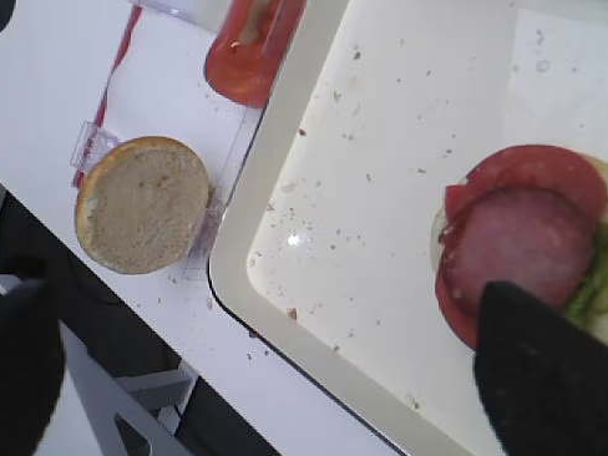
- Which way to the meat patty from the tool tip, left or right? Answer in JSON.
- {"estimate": "right"}
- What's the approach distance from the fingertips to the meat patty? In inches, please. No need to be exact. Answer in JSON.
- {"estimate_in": 4}
